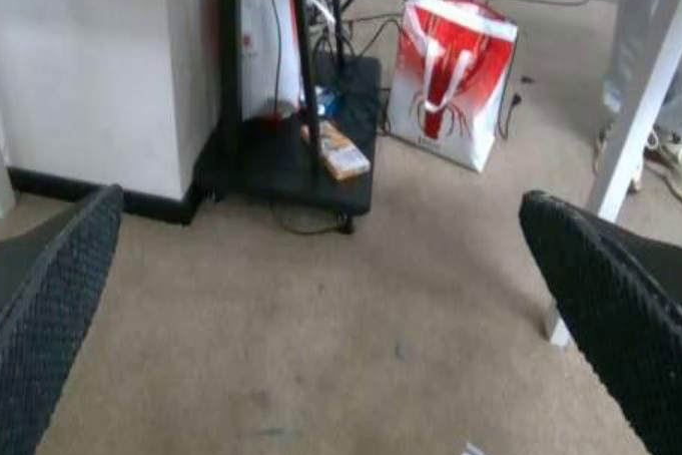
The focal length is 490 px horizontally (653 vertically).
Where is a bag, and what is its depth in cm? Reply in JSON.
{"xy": [455, 56], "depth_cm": 124.4}
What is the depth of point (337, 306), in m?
0.98
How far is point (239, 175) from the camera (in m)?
1.14
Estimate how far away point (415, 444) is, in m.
0.78
